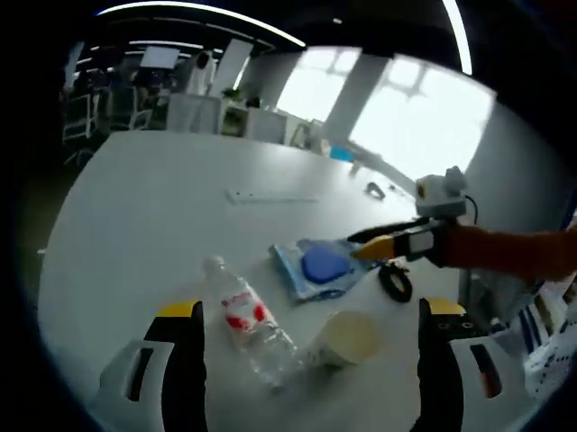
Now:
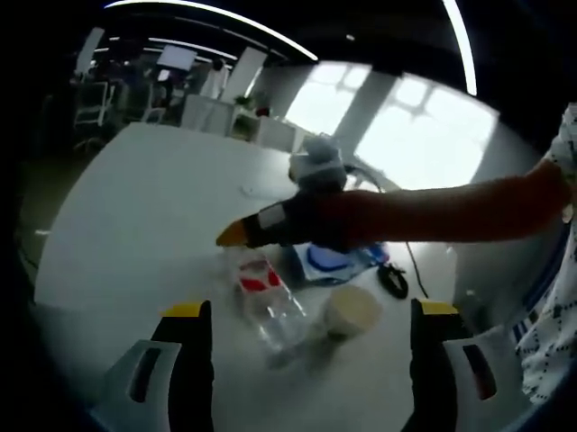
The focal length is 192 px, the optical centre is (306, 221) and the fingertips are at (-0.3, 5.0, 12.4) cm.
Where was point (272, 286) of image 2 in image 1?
[258, 322]
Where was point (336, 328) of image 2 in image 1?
[331, 361]
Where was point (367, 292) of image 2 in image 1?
[363, 318]
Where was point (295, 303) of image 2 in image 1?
[284, 337]
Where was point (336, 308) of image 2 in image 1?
[329, 343]
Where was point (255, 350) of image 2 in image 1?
[248, 380]
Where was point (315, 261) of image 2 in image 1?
[311, 273]
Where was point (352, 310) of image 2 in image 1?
[347, 344]
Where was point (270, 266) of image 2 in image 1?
[255, 299]
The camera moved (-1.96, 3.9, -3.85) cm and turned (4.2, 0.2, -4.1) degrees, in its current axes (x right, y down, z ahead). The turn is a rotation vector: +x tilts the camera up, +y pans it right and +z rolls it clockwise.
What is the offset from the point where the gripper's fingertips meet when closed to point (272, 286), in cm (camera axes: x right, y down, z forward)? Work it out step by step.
In image 1: (258, 322)
Lens distortion: too large to triangulate
Depth by eye ≈ 20.2 cm
Right of the camera ≈ -3.8 cm
Down from the camera ≈ 7.3 cm
Offset = (right, down, depth) - fingertips = (-3.8, 7.3, 20.2) - (-0.3, 5.0, 12.4) = (-3.5, 2.3, 7.8) cm
Is that point where the fingertips would close? no
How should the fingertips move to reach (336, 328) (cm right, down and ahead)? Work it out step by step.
In image 1: (331, 361)
Lens distortion: too large to triangulate
Depth by eye ≈ 18.4 cm
Right of the camera ≈ 3.2 cm
Down from the camera ≈ 11.7 cm
Offset = (right, down, depth) - fingertips = (3.2, 11.7, 18.4) - (-0.3, 5.0, 12.4) = (3.5, 6.7, 6.0) cm
Is that point where the fingertips would close? no
